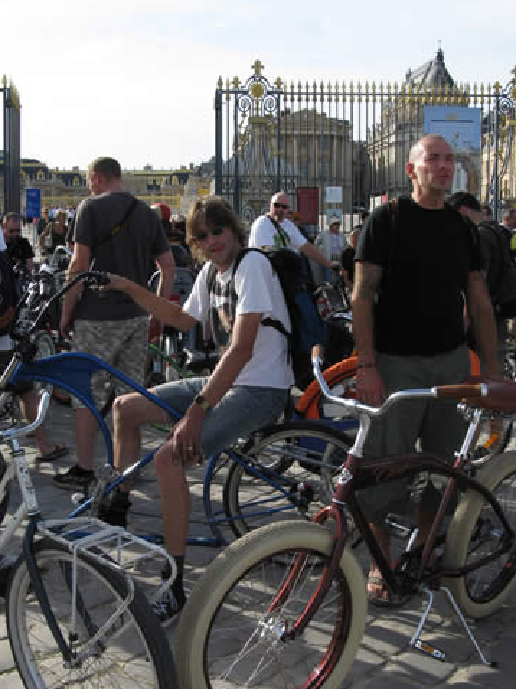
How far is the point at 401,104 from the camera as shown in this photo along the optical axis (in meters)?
19.1

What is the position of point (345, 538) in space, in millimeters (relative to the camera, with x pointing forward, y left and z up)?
(2813, -274, -609)

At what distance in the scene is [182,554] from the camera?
11.5 ft

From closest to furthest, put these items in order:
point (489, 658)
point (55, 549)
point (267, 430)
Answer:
point (55, 549), point (489, 658), point (267, 430)

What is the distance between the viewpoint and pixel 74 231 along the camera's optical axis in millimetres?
5314

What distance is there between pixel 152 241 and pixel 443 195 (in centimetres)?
226

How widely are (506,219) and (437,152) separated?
798cm

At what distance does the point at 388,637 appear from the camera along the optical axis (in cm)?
352

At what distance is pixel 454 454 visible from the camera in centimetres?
360

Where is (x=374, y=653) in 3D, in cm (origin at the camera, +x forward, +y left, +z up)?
(338, -44, -117)

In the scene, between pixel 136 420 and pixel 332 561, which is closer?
pixel 332 561

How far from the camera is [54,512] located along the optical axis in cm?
495

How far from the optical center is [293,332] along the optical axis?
386 cm

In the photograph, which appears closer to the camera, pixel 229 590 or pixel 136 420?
pixel 229 590

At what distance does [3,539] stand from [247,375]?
1.32 meters

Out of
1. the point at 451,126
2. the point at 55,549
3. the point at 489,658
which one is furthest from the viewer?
the point at 451,126

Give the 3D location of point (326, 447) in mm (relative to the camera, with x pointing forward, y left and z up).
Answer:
(4097, -312, -471)

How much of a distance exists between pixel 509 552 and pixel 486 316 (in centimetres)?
102

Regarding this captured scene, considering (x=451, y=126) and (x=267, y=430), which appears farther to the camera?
(x=451, y=126)

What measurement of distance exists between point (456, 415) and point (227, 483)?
110cm

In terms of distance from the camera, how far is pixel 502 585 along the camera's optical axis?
3699 millimetres

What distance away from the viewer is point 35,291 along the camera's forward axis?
4.44m

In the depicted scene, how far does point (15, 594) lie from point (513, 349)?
760 centimetres
